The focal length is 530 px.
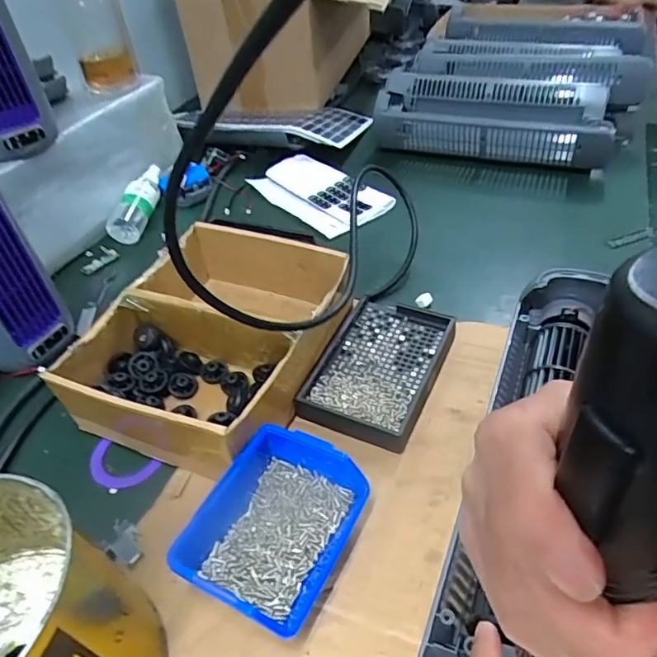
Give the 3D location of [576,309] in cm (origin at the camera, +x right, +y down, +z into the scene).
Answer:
(18.8, -1.4, 40.0)

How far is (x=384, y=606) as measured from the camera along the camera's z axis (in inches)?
12.49

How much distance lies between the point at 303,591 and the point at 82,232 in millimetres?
497

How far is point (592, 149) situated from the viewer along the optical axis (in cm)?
65.1

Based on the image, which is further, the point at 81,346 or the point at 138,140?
the point at 138,140

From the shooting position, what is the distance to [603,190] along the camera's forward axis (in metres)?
0.657

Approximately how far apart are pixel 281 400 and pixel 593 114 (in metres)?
0.607

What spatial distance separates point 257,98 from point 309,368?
65.6 centimetres

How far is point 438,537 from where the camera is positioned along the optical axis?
0.343 m

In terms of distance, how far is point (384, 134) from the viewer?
0.734 metres

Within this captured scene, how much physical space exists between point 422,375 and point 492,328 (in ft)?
0.306

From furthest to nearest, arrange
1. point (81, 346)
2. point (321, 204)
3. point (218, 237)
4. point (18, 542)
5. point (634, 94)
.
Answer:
point (634, 94), point (321, 204), point (218, 237), point (81, 346), point (18, 542)

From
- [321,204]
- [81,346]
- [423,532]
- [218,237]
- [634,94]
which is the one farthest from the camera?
[634,94]

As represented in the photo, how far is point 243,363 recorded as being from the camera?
0.456 metres

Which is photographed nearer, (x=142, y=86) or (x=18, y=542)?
(x=18, y=542)

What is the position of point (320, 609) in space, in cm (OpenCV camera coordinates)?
(-0.5, 16.9, 31.7)

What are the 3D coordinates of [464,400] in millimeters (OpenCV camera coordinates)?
(109, 58, 422)

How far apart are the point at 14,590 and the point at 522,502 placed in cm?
29.9

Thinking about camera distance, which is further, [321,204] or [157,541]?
[321,204]

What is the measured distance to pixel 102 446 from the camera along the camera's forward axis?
16.51 inches

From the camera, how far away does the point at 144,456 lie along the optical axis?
1.350 feet

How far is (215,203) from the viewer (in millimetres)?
684

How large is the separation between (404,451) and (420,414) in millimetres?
37
